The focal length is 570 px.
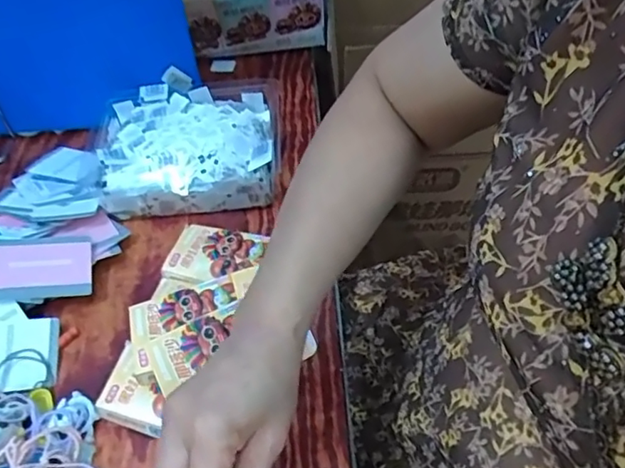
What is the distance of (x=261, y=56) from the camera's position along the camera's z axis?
2.656 ft

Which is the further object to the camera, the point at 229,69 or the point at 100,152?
the point at 229,69

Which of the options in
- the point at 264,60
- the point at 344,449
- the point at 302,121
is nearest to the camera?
the point at 344,449

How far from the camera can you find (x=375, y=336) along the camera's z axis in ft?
1.823

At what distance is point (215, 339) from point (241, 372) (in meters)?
0.114

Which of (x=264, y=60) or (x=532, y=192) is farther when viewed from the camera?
(x=264, y=60)

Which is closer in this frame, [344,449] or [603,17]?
[603,17]

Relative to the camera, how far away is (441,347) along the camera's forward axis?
43.1cm

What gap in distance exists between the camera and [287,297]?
0.354 meters

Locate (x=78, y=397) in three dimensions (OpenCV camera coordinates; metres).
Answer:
(-0.197, 0.138, 0.469)

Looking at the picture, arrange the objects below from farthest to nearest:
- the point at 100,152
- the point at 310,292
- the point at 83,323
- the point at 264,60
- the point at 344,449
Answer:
the point at 264,60, the point at 100,152, the point at 83,323, the point at 344,449, the point at 310,292

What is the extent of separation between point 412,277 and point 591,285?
353 millimetres

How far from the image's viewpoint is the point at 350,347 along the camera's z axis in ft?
1.863

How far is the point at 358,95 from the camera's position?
39.8 centimetres

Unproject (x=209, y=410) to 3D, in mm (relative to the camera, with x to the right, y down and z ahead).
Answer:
(-56, 96, 304)

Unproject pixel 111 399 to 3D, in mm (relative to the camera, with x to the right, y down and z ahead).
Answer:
(-163, 134, 453)

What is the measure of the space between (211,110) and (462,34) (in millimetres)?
388

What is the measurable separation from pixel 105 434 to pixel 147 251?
0.192 m

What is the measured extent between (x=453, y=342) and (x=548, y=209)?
0.191m

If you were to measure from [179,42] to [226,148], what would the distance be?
0.586 metres

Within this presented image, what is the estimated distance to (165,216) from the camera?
2.014ft

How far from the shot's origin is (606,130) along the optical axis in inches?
8.81

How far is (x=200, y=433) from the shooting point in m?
0.297
